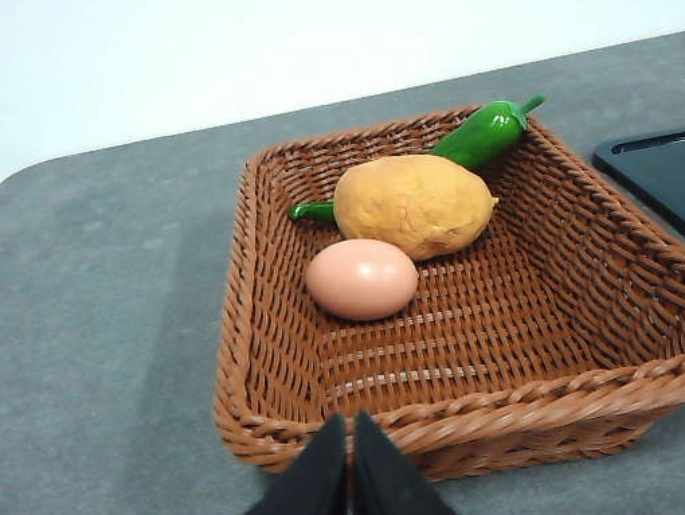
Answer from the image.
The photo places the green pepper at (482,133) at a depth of 15.4 inches.
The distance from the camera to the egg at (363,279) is 12.2 inches.
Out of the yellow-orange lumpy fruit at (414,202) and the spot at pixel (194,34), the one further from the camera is the spot at pixel (194,34).
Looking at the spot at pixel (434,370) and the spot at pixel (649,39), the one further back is the spot at pixel (649,39).
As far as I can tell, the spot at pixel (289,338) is 11.7 inches from the camera.
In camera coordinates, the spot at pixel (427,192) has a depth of 13.4 inches.
